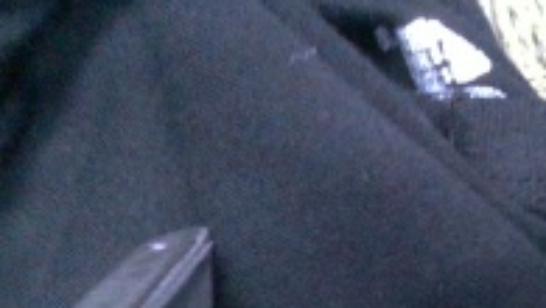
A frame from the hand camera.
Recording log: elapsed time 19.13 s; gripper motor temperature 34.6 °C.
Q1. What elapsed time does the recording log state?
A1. 19.13 s

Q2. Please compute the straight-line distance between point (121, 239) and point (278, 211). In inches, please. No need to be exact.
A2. 1 inch

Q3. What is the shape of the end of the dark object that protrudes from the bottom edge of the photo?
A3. Tapered and angular

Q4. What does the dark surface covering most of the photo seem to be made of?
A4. It seems to be made of a soft woven or knitted fabric.

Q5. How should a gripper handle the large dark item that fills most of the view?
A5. It should pinch a fold of the item gently and lift slowly, so that the item does not snag or slip.

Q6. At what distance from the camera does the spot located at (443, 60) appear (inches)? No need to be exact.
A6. 4 inches

